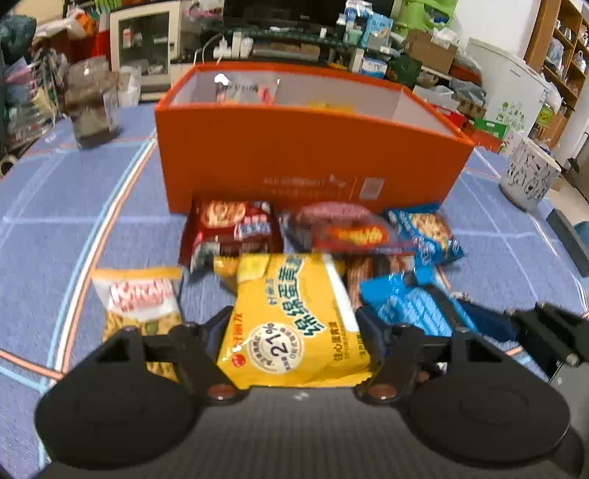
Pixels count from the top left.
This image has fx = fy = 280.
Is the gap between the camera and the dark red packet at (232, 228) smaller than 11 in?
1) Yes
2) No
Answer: 1)
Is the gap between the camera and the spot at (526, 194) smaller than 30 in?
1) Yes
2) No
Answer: 1)
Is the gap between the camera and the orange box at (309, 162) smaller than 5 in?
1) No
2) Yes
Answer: 1)
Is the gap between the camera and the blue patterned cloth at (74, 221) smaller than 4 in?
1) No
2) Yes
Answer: 1)
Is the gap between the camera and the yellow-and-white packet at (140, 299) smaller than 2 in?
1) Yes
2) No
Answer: 2)
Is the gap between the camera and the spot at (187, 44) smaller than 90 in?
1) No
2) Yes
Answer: 2)
